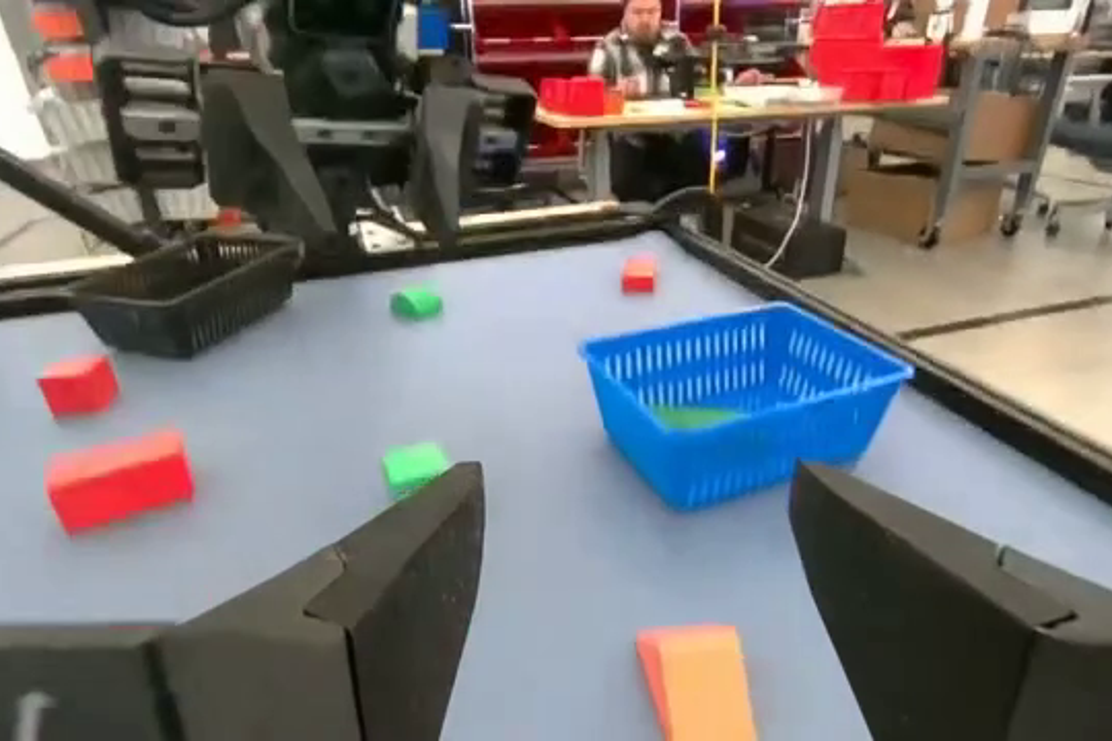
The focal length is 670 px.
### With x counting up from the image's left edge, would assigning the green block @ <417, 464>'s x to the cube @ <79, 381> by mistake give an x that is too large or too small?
too large

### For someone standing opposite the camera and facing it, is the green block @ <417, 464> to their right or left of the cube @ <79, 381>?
left

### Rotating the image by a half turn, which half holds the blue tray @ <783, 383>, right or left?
left

